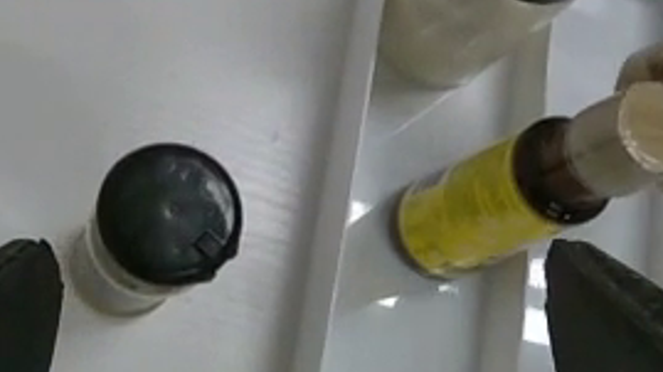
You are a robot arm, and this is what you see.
Prompt: How wide does the cap seen at (x=168, y=208) measure?
Options: 39 millimeters | 81 millimeters
Response: 39 millimeters

Prompt: Compute the depth of the cap seen at (x=168, y=208) in camera coordinates.
Options: 560 millimeters | 266 millimeters
Response: 266 millimeters

